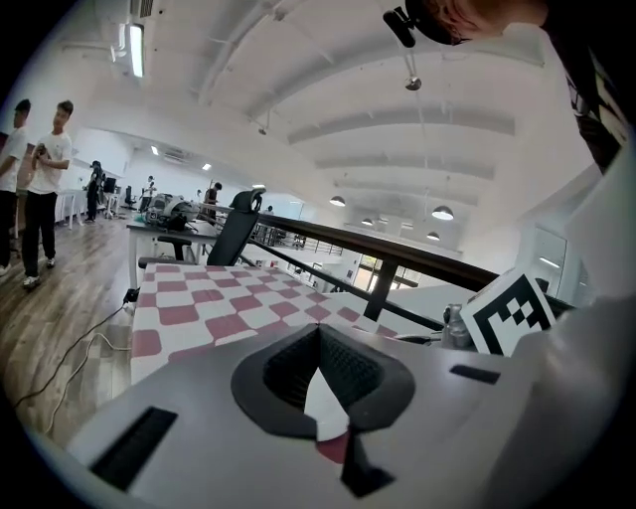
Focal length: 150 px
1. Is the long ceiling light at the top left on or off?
It is on
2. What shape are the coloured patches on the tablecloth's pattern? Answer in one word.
Square
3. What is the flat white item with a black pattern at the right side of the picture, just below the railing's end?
A printed fiducial marker
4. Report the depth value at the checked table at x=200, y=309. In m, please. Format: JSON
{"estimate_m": 0.29}
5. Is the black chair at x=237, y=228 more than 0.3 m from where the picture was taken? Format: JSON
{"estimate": true}
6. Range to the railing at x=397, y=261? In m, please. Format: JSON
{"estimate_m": 0.52}
